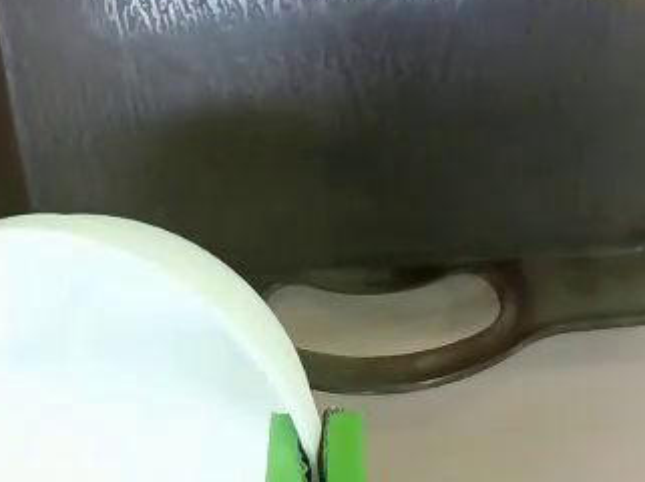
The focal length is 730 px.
- How far away from the viewer does the tray handle @ (x=388, y=316) sit (mm)? Leave out the unit.
= 267
- Depth to point (x=465, y=272), please. Measure in mm. Leave out the unit.
= 262
- Tell me the distance between the camera and point (x=302, y=356). Measure in mm. Leave out the unit.
= 250
